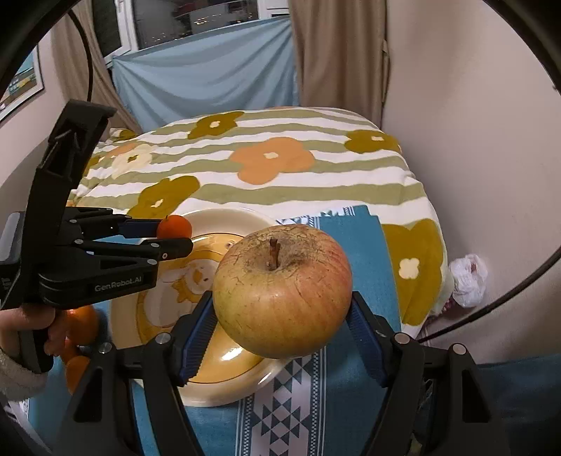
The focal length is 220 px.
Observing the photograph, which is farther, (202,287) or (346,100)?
(346,100)

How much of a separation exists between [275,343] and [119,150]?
4.353ft

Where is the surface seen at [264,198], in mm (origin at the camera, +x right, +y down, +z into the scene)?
(-45, -112, 580)

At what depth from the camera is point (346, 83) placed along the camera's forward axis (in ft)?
3.263

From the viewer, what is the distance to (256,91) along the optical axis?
115.4cm

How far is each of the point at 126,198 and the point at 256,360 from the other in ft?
2.642

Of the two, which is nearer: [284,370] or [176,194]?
[284,370]

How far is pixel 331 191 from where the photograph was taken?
0.561 metres

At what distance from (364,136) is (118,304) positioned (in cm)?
90.4

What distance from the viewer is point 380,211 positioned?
0.495 metres

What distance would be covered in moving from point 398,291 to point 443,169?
57.0 centimetres

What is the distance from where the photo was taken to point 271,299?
7.8 centimetres

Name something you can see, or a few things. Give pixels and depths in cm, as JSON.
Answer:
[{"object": "apple", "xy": [282, 290], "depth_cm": 7.9}]

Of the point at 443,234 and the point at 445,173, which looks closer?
the point at 445,173

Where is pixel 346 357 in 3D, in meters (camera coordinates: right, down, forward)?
(0.055, 0.098, 0.155)

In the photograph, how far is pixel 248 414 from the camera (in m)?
0.131

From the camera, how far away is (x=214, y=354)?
0.161 metres

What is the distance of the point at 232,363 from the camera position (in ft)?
0.508
